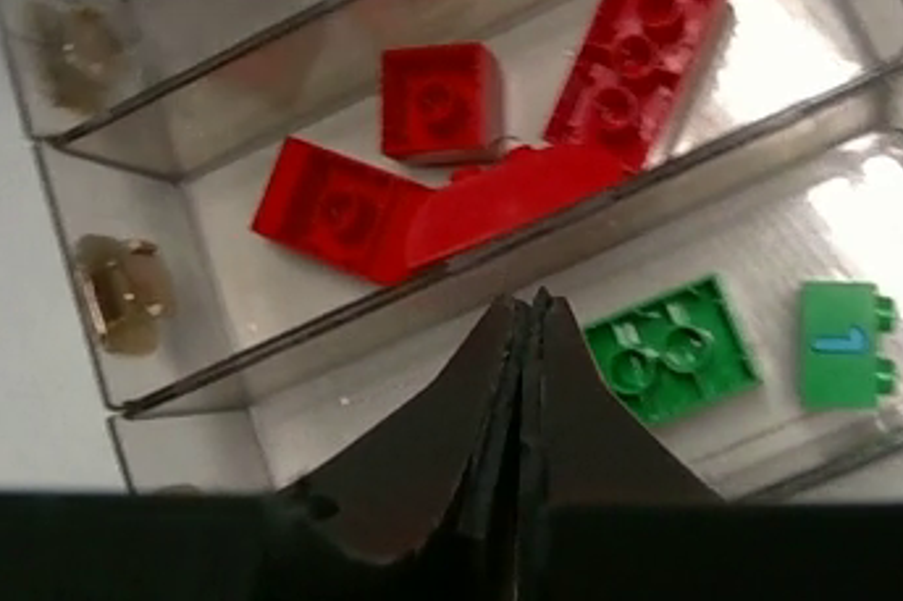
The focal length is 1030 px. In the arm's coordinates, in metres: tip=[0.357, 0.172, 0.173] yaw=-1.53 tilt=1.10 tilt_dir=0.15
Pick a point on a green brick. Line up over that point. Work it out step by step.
Green brick: at (670, 355)
Where the gripper would land: (655, 363)
Gap right in the picture ≈ 0.003 m
Gap up in the picture ≈ 0.002 m
Picture right, in the arm's axes = (cos(yaw), sin(yaw)) = (cos(-1.53), sin(-1.53)) = (0.041, -0.999)
Picture up, in the arm's axes = (-sin(yaw), cos(yaw)) = (0.999, 0.041)
Move = gap right × picture right + gap up × picture up = 0.003 × (0.041, -0.999) + 0.002 × (0.999, 0.041) = (0.002, -0.003) m
Target = tip + move = (0.357, 0.172) + (0.002, -0.003) = (0.359, 0.169) m
Length of the move = √(0.002² + (-0.003)²) = 0.004 m
Lined up before moving (within 0.02 m)? 0.004 < 0.02, so yes
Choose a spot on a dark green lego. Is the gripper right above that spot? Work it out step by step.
Dark green lego: at (846, 373)
Where the gripper would land: (655, 363)
Gap right in the picture ≈ 0.049 m
Gap up in the picture ≈ -0.004 m
Picture right, in the arm's axes = (cos(yaw), sin(yaw)) = (cos(-1.53), sin(-1.53)) = (0.041, -0.999)
Picture up, in the arm's axes = (-sin(yaw), cos(yaw)) = (0.999, 0.041)
Move = gap right × picture right + gap up × picture up = 0.049 × (0.041, -0.999) + (-0.004) × (0.999, 0.041) = (-0.002, -0.049) m
Target = tip + move = (0.357, 0.172) + (-0.002, -0.049) = (0.355, 0.123) m
Length of the move = √((-0.002)² + (-0.049)²) = 0.049 m
Lined up (within 0.02 m)? 0.049 ≥ 0.02, so no
